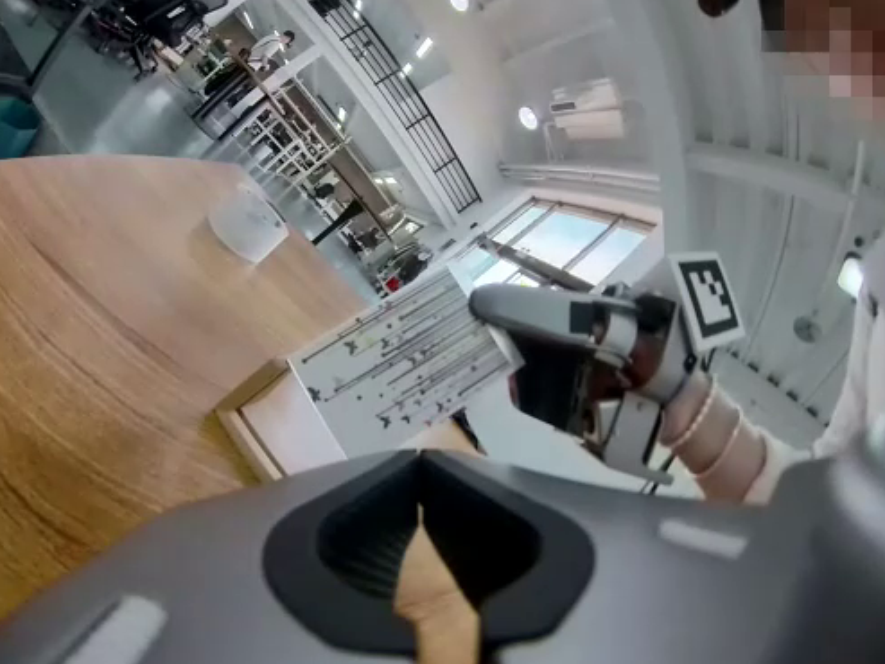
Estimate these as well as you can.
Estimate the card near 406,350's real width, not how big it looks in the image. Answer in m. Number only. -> 0.122
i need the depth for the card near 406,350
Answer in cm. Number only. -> 17.8
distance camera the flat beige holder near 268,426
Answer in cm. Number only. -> 16.0
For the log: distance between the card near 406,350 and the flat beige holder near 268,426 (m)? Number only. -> 0.106
